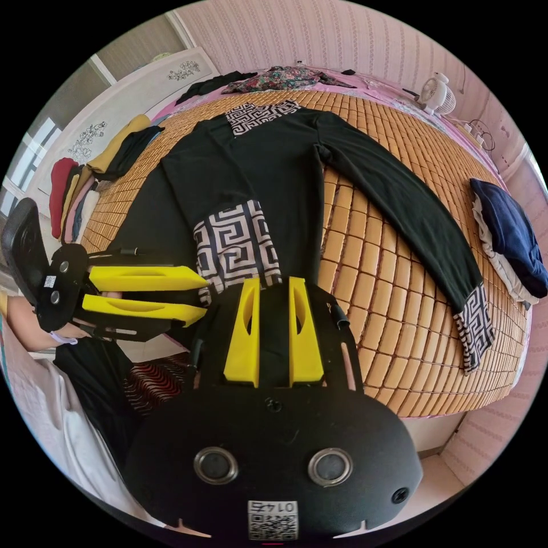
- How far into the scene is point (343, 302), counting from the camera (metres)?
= 0.166
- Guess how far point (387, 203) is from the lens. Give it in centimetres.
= 17.5
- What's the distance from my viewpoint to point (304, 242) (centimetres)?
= 18.4
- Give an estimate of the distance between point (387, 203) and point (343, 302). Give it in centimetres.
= 15.4
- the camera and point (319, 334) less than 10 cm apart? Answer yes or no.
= yes
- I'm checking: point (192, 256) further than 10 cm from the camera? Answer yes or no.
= yes
